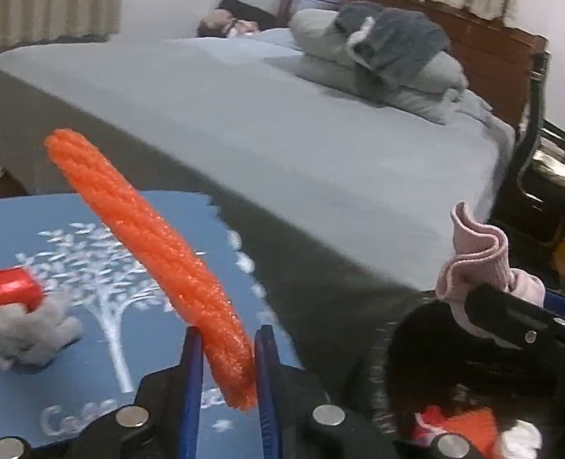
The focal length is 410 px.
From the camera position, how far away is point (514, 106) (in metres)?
1.99

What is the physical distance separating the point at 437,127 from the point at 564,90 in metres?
1.25

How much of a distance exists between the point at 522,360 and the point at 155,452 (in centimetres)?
50.8

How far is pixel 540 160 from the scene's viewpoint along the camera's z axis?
143.6 centimetres

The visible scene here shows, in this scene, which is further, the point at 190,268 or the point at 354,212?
the point at 354,212

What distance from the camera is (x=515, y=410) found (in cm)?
41.4

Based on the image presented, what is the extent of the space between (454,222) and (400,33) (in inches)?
55.61

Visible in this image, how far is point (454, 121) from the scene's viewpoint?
1623mm

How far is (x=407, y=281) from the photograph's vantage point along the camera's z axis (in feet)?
1.92

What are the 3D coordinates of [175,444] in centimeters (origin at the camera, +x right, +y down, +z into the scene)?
(-1.9, 4.1, 6.8)

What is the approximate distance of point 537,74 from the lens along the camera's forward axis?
126.6 cm

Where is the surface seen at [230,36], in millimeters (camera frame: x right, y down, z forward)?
(-327, -1331, 2565)

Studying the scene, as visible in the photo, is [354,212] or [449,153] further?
[449,153]

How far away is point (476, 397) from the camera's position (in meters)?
0.47

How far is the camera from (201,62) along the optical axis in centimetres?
148.5

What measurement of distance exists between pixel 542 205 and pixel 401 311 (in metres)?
1.40

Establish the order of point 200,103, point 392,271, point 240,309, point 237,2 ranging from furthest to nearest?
point 237,2, point 200,103, point 392,271, point 240,309

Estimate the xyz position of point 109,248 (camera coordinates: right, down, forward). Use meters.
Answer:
(-0.175, 0.019, 0.388)

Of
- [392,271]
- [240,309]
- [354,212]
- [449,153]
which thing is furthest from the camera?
[449,153]

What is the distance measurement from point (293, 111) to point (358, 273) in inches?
26.17

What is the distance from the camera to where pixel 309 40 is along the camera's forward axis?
5.260ft

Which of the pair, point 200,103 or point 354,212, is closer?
point 354,212

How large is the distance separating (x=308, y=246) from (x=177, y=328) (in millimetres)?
352
